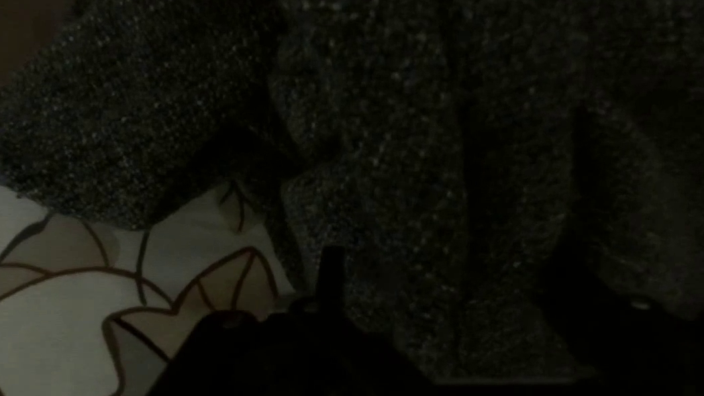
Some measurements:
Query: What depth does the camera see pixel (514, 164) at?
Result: It's roughly 13.2 cm from the lens.
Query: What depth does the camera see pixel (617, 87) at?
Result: It's roughly 14.3 cm from the lens.
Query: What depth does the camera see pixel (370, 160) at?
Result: It's roughly 13.0 cm from the lens.
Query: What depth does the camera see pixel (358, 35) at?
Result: It's roughly 12.7 cm from the lens.
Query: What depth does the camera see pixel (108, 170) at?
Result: It's roughly 20.3 cm from the lens.
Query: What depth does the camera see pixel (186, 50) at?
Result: It's roughly 17.8 cm from the lens.
